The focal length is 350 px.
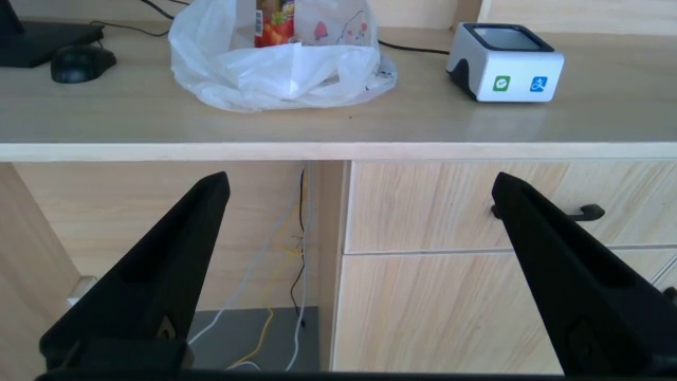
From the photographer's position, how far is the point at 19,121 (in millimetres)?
322

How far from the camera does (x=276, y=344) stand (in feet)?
3.664

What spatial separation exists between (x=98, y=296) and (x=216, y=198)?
51mm

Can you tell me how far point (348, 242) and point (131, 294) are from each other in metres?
0.326

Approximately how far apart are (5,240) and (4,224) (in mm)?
38

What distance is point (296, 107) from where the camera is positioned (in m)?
0.344

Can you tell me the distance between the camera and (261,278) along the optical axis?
111.3 centimetres

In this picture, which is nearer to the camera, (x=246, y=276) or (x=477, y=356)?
(x=477, y=356)

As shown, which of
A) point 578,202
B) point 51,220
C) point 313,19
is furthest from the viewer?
point 51,220

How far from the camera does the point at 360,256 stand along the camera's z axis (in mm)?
414

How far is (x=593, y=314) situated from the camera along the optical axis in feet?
0.265

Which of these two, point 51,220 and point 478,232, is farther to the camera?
point 51,220

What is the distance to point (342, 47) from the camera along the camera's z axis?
0.934ft

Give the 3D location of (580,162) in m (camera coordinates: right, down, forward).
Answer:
(0.242, -0.036, 0.354)

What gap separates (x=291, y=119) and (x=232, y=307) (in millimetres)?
1020

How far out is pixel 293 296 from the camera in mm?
1178

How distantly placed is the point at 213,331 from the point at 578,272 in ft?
4.038

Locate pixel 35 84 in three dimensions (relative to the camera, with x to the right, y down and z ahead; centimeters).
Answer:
(-35.7, -13.2, 39.9)

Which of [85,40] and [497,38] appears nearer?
[497,38]

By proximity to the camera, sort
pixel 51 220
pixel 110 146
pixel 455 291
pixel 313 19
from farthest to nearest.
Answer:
pixel 51 220, pixel 313 19, pixel 455 291, pixel 110 146

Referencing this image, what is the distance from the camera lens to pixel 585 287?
0.084 metres

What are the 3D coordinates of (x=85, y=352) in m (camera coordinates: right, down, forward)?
(-0.047, 0.028, 0.062)

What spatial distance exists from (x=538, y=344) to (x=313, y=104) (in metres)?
0.543
